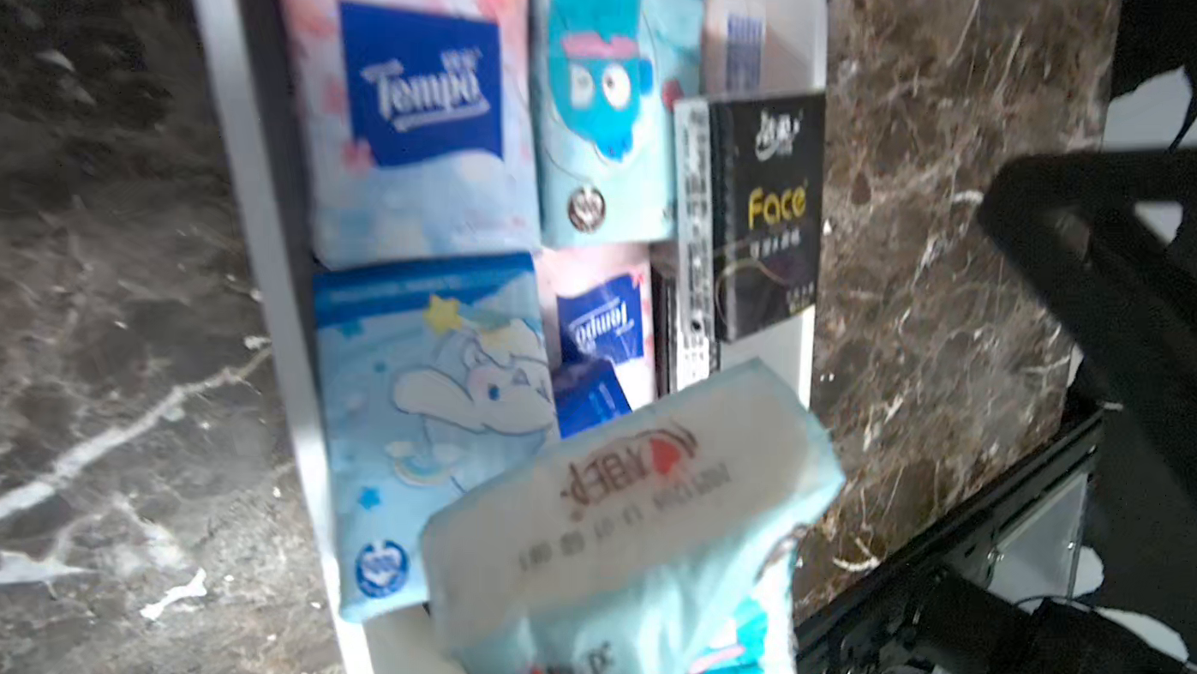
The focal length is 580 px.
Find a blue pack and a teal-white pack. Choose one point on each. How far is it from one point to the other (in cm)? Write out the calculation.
Blue pack: pixel (439, 409), depth ≈ 12.5 cm
Teal-white pack: pixel (593, 562), depth ≈ 6.9 cm
Gap in the image plane ≈ 3.9 cm
Depth gap = 12.5 - 6.9 = 5.6 cm
Total distance = sqrt(gap in the image plane^2 + depth gap^2) = sqrt(3.9^2 + 5.6^2) = 6.8 cm
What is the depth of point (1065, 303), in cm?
10.6
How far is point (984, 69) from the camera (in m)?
0.340
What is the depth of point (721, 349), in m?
0.172
